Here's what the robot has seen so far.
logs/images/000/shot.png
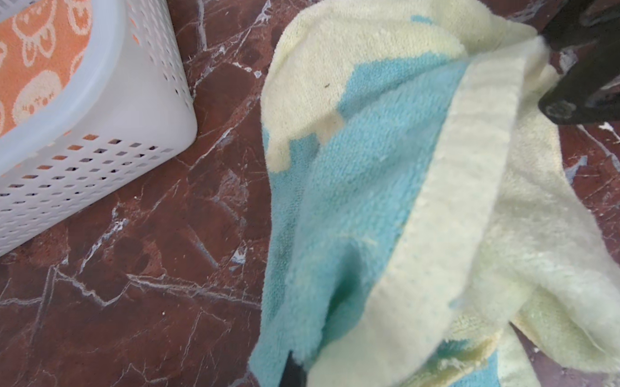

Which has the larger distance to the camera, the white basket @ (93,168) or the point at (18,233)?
the point at (18,233)

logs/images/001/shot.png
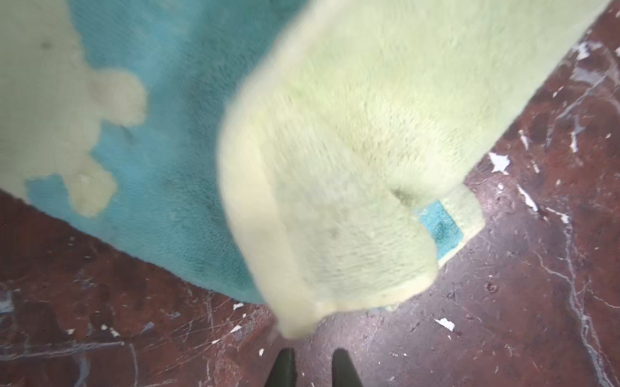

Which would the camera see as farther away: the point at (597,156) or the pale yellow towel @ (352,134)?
the point at (597,156)

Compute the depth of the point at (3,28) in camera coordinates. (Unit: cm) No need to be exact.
10 centimeters

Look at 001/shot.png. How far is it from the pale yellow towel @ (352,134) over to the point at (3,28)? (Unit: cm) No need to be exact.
12 centimeters

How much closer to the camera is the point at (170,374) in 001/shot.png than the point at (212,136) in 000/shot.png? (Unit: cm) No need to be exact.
7 centimeters

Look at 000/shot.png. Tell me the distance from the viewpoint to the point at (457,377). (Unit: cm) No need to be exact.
12 centimeters

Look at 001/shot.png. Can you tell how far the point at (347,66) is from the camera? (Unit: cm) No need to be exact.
9 centimeters

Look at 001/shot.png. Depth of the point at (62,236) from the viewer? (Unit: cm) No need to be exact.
15 centimeters

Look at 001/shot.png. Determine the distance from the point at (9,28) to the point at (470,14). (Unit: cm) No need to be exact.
14 centimeters

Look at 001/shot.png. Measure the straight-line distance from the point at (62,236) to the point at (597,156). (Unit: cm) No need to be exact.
27 centimeters

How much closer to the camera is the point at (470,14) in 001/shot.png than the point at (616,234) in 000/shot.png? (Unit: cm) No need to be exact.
5 centimeters

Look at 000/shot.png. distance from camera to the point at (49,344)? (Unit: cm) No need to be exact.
24 centimeters

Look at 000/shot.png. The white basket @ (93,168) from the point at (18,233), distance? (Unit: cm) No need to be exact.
11 centimeters

